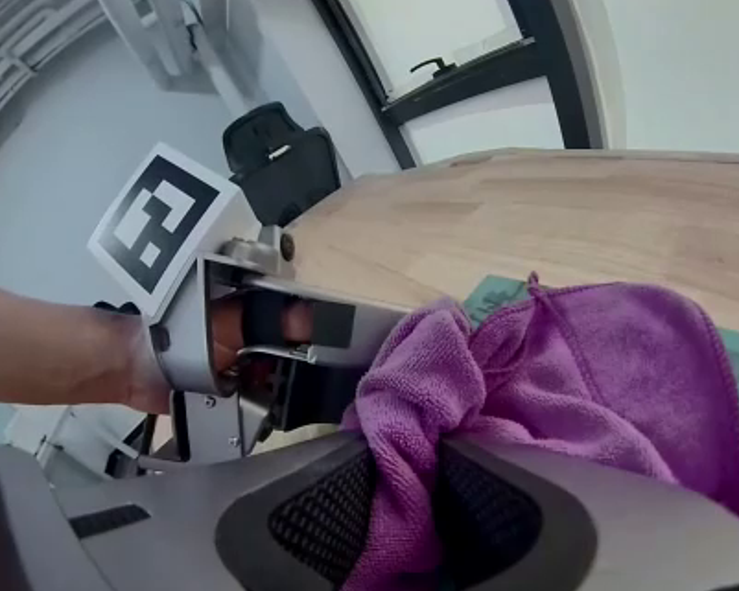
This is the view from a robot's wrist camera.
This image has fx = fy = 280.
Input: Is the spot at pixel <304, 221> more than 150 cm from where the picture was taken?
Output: No.
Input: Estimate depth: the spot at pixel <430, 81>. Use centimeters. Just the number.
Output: 82.5
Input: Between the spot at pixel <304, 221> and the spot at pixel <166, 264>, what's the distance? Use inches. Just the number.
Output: 35.6
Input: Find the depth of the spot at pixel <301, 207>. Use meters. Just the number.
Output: 1.194
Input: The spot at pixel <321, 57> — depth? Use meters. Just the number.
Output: 0.994
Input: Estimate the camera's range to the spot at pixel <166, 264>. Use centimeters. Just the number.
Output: 10.0
